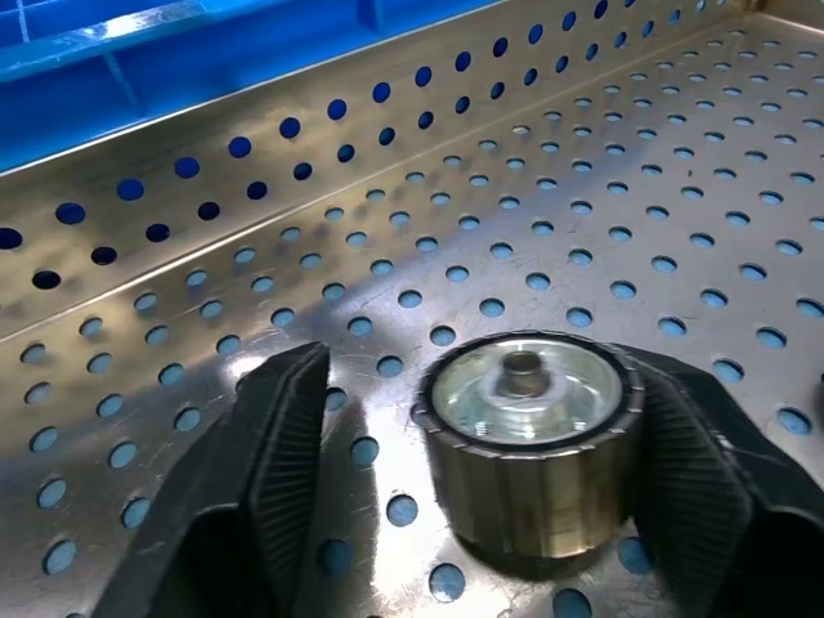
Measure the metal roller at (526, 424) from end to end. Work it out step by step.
Actual span: about 4.2 cm
Edge pixels: (502, 570), (542, 333)
Span in pixels = sqrt((542 - 502)^2 + (570 - 333)^2) = 240 px
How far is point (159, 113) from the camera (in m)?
0.127
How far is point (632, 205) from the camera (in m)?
0.149
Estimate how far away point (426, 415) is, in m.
0.079
